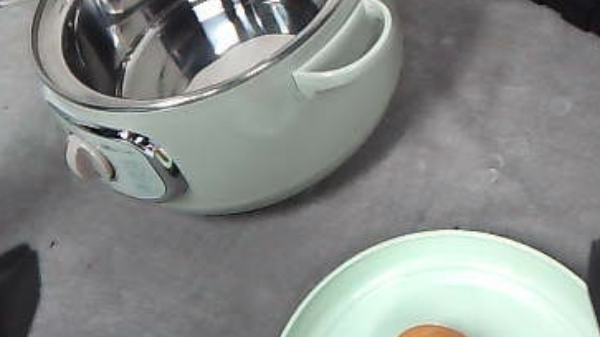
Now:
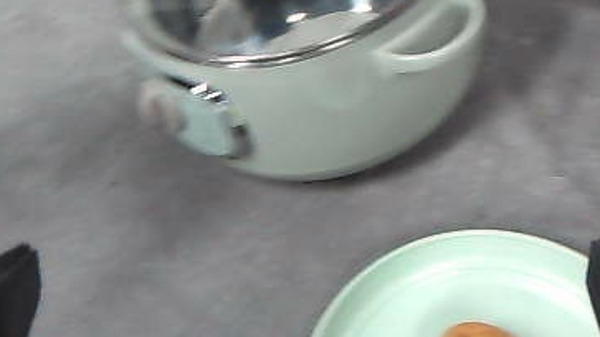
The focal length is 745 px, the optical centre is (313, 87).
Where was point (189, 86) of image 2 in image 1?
[116, 134]
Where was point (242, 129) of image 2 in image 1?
[175, 169]
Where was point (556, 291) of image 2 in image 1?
[501, 282]
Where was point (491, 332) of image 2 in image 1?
[440, 333]
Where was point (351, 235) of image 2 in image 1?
[297, 257]
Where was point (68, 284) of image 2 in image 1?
out of view
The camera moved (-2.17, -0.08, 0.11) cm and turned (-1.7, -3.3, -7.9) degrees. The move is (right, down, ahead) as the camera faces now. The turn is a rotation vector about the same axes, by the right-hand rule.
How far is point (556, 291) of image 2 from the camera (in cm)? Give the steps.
Same point in image 1: (501, 282)
Lens distortion: small
Corrected for the turn = (501, 282) rotated by (1.7, 3.3, 7.9) degrees = (518, 288)
Disparity in x = 518 − 556 = -38 px
Pixels from centre = 518 − 313 = 205 px
Depth = (focal length × move right − pixels from centre × move ahead) / disparity = (745 × (-2.17) − 205 × 0.11) / (-38) = (-1616.65 − 22.55) / (-38) = -1639.2 / (-38) = 43.1 cm
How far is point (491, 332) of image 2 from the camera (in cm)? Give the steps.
Same point in image 1: (440, 333)
Lens distortion: small
Corrected for the turn = (440, 333) rotated by (1.7, 3.3, 7.9) degrees = (449, 329)
Disparity in x = 449 − 491 = -42 px
Pixels from centre = 449 − 313 = 136 px
Depth = (focal length × move right − pixels from centre × move ahead) / disparity = (745 × (-2.17) − 136 × 0.11) / (-42) = (-1616.65 − 14.96) / (-42) = -1631.61 / (-42) = 38.8 cm
